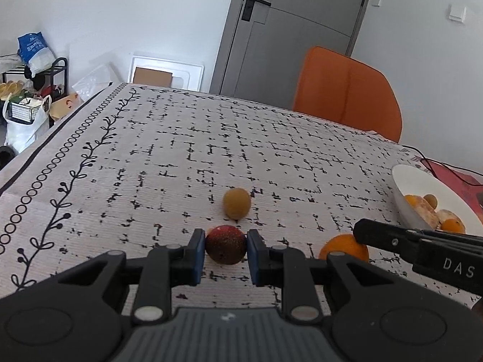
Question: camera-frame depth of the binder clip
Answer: not found

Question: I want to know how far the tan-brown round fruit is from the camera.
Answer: 22.8 centimeters

